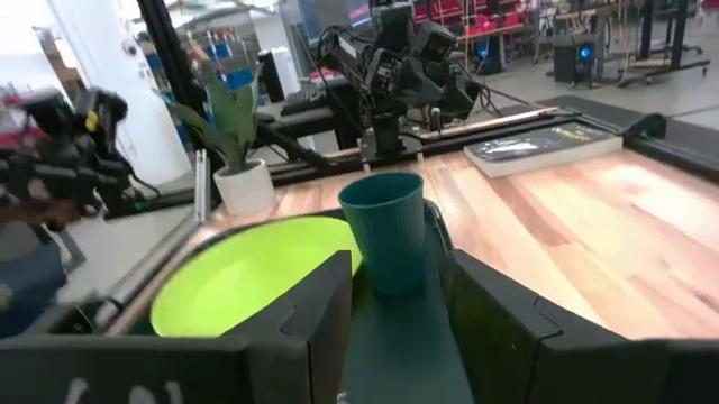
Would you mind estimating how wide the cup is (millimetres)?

That'd be about 65 millimetres.

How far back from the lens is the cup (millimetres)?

It's 328 millimetres away.

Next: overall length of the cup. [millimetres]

I make the cup about 122 millimetres.

